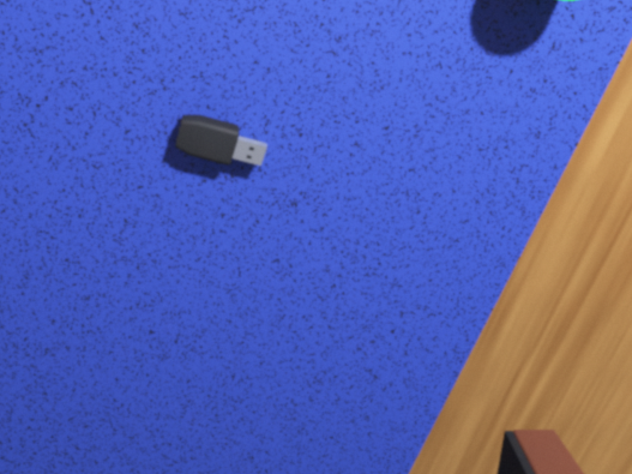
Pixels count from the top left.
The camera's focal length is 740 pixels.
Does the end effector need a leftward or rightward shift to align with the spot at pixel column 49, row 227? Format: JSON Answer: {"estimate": "left"}
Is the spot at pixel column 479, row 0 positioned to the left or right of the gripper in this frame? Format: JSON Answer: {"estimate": "right"}
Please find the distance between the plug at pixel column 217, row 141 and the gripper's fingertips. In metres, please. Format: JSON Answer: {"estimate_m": 0.158}
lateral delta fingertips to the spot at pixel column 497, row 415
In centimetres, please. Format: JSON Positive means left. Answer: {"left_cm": -12.3}
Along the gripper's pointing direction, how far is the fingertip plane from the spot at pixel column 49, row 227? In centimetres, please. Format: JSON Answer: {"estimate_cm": 16.5}
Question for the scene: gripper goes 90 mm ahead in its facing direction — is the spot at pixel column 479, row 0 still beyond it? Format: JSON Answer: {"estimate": true}
